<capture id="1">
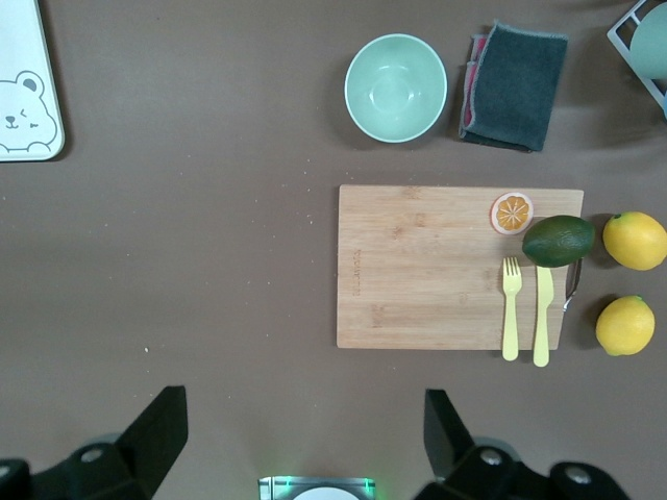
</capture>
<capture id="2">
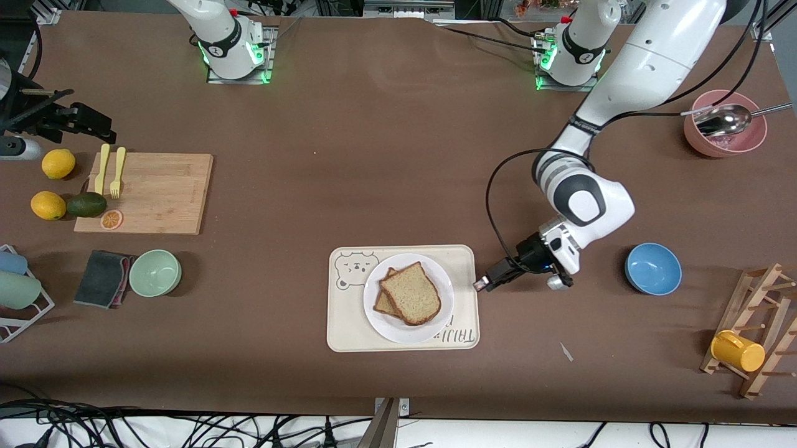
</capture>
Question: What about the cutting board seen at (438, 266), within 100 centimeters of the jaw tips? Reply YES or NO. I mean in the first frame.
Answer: YES.

